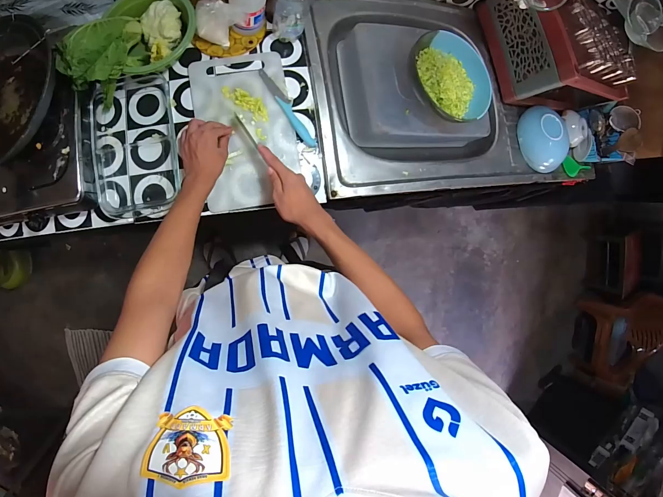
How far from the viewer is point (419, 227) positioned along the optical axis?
164.0 centimetres

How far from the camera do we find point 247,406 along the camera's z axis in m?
0.25

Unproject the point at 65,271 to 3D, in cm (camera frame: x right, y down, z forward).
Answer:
(-119.9, 12.6, 119.8)

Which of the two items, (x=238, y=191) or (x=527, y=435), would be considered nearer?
(x=527, y=435)

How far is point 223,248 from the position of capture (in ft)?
4.61

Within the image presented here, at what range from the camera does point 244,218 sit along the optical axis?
1.47 meters

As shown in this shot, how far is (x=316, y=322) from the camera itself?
1.354 feet

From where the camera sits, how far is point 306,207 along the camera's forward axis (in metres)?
0.57

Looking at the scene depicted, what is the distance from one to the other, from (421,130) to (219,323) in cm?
59.6

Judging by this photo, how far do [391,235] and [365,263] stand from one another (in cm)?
111.5

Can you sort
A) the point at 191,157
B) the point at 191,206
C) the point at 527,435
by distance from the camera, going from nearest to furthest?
1. the point at 527,435
2. the point at 191,206
3. the point at 191,157

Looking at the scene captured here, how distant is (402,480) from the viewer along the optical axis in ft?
0.62

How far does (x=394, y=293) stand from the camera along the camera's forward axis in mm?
502

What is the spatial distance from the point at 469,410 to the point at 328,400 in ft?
0.41

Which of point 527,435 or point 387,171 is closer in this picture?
point 527,435

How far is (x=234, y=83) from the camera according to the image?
2.040ft

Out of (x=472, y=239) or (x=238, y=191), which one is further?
(x=472, y=239)

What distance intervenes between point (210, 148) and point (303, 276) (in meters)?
0.28

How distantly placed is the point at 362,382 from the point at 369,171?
1.694 feet

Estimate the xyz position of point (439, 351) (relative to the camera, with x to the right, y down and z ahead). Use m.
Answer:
(0.140, 0.128, 0.398)

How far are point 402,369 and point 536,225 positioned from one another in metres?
2.18

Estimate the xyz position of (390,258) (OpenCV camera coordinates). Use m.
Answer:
(0.284, 0.050, 1.616)

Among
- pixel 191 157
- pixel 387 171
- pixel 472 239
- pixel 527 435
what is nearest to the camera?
pixel 527 435
